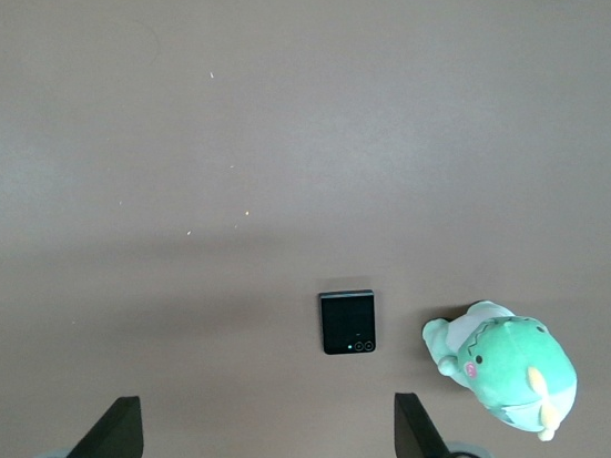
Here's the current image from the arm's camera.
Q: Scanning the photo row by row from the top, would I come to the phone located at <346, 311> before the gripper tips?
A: yes
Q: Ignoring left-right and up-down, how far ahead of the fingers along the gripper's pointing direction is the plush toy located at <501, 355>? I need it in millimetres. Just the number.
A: 237
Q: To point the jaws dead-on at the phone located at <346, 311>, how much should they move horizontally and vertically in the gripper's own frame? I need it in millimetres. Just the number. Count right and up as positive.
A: 80, -71
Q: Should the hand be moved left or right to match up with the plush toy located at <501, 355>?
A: right
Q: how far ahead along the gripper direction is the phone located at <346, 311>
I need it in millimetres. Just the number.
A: 397
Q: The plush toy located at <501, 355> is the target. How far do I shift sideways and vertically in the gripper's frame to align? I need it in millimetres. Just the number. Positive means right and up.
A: 210, -73
